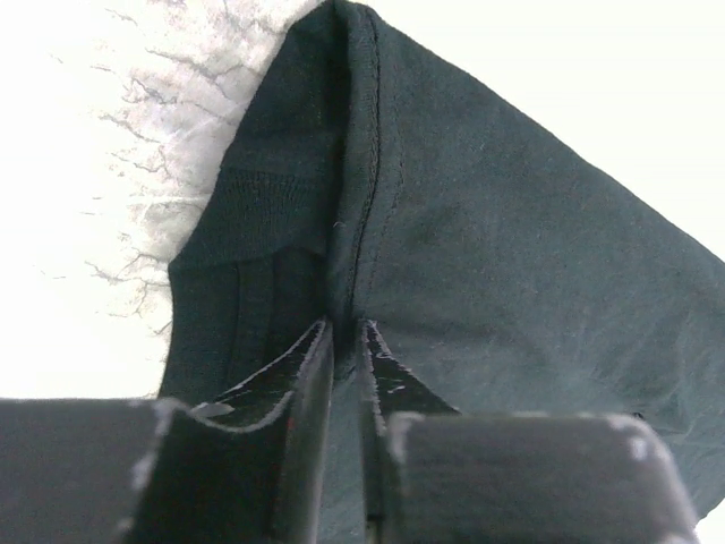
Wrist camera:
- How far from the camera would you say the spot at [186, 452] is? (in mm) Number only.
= 41
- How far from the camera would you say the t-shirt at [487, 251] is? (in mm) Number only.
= 152
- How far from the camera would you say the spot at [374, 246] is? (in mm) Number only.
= 129
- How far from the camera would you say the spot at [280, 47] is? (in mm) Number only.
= 103
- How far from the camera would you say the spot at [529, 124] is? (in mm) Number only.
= 136
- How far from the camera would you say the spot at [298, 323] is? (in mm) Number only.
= 137
